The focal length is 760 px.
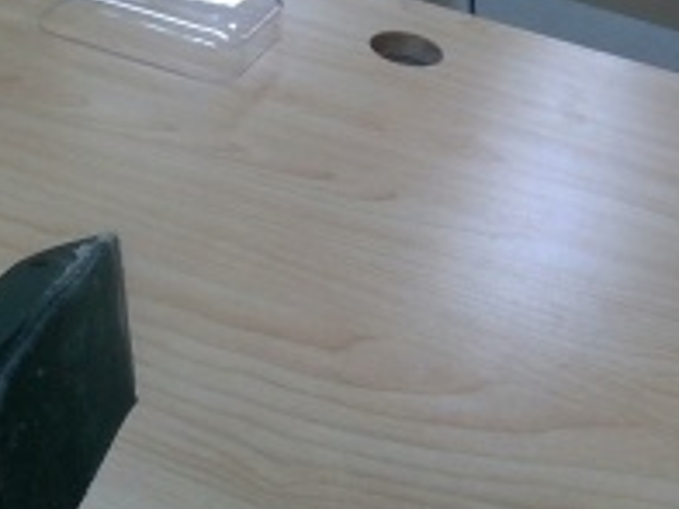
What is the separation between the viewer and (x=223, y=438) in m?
0.253

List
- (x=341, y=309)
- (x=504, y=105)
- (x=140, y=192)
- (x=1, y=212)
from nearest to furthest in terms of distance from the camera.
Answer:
(x=341, y=309)
(x=1, y=212)
(x=140, y=192)
(x=504, y=105)

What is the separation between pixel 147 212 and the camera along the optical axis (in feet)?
1.103

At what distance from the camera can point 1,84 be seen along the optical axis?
1.318 feet

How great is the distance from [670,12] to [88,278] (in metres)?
1.461

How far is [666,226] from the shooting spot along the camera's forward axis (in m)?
0.374

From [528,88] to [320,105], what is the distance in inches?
5.53

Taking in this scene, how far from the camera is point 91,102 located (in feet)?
1.307

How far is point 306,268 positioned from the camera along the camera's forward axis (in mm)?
320

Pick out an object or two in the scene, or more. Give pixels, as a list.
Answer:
- clear plastic lid (161,5)

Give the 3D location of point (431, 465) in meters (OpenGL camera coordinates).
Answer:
(0.031, -0.071, -0.253)

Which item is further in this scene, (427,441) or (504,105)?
(504,105)

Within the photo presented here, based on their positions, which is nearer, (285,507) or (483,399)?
(285,507)

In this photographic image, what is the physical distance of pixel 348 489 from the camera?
0.798ft

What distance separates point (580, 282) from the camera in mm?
334

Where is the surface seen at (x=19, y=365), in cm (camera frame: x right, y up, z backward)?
(-2.9, -1.0, -7.0)

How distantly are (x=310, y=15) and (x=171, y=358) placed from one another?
0.312 meters

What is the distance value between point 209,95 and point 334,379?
206mm
